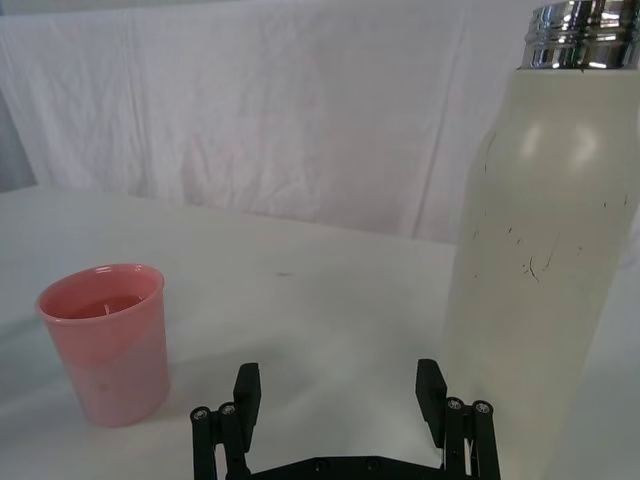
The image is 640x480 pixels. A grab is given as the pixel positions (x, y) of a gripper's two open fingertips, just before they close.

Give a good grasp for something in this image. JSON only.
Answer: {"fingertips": [[26, 354], [186, 309]]}

